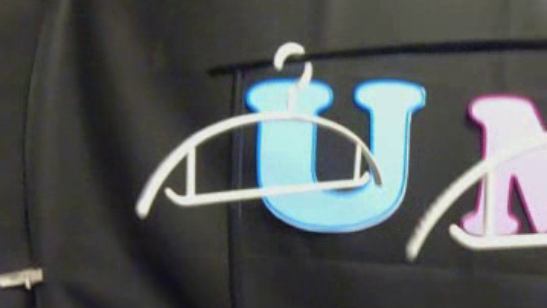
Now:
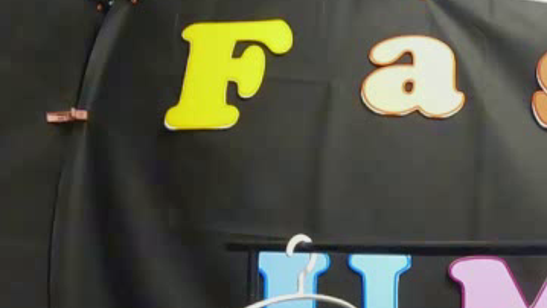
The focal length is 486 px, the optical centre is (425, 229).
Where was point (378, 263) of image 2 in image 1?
[388, 97]
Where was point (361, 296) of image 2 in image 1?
[367, 133]
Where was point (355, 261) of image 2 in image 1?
[362, 95]
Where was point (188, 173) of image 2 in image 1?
[178, 13]
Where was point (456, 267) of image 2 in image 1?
[477, 106]
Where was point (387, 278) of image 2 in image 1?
[398, 115]
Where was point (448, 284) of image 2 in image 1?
[468, 125]
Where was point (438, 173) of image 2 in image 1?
[459, 3]
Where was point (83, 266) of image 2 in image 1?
[61, 125]
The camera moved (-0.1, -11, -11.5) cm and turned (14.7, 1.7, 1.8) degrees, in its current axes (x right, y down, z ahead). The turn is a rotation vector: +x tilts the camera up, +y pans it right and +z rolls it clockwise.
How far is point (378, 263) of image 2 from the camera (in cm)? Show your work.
In image 1: (388, 97)
Lens distortion: too large to triangulate
Estimated depth ≈ 99.8 cm
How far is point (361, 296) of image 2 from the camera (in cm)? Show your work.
In image 1: (367, 133)
Lens distortion: too large to triangulate
Estimated depth ≈ 99.3 cm
